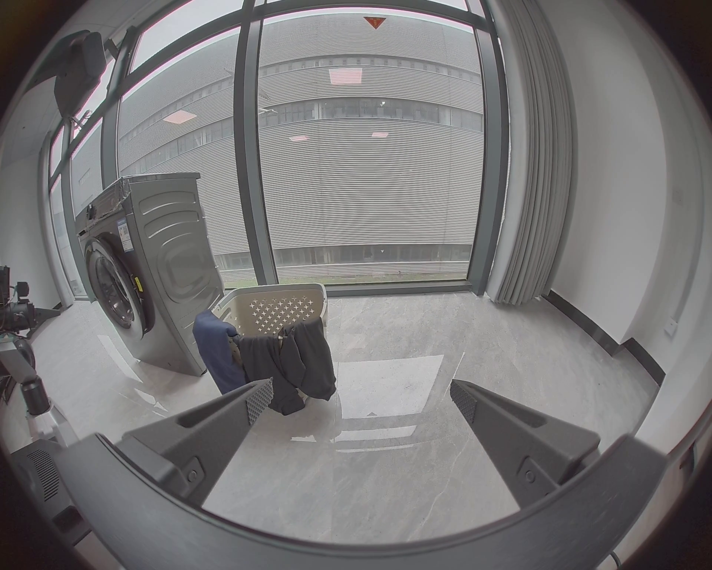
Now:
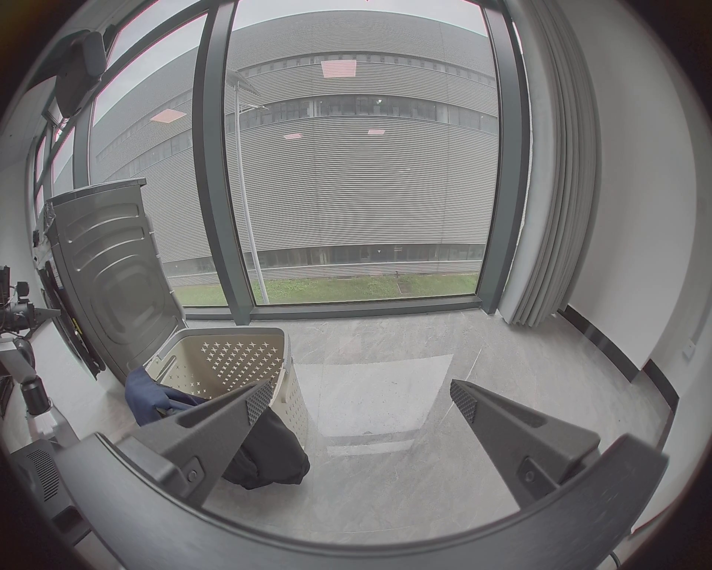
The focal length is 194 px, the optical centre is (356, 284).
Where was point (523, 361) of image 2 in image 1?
[505, 330]
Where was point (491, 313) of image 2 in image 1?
[479, 294]
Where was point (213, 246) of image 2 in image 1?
[249, 233]
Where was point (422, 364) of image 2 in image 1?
[420, 328]
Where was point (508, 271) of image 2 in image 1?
[493, 257]
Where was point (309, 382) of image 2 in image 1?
[329, 340]
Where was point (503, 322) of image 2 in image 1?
[490, 301]
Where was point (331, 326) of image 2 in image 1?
[344, 301]
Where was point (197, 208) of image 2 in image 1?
[232, 202]
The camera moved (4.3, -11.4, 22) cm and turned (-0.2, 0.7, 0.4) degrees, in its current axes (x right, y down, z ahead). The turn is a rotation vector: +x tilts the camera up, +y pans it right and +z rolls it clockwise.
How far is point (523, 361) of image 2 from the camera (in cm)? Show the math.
In image 1: (505, 330)
Lens distortion: too large to triangulate
Estimated depth ≈ 68.8 cm
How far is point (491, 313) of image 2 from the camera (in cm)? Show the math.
In image 1: (479, 294)
Lens distortion: too large to triangulate
Estimated depth ≈ 102.9 cm
